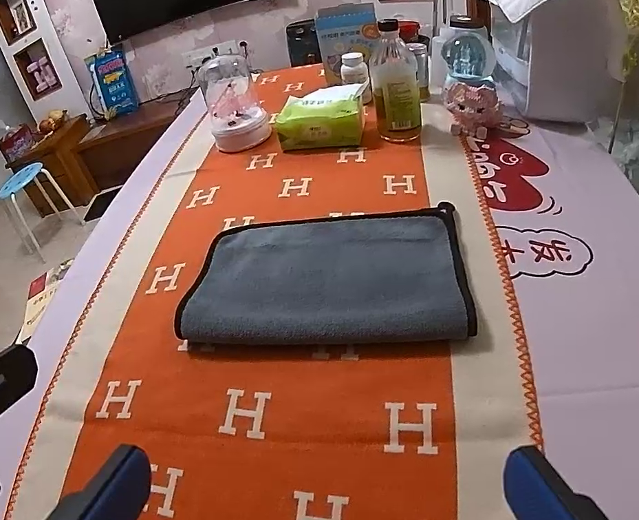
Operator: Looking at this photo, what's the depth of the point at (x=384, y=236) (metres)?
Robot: About 0.485 metres.
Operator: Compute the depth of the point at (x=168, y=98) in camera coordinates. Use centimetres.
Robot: Its depth is about 236.9 centimetres.
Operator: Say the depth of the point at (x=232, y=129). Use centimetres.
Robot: I'd estimate 71.3 centimetres.
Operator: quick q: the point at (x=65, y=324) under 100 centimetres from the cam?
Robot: Yes
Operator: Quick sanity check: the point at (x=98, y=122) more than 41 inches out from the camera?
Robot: Yes
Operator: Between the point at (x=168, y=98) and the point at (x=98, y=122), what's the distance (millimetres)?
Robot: Roughly 542 millimetres in a straight line.
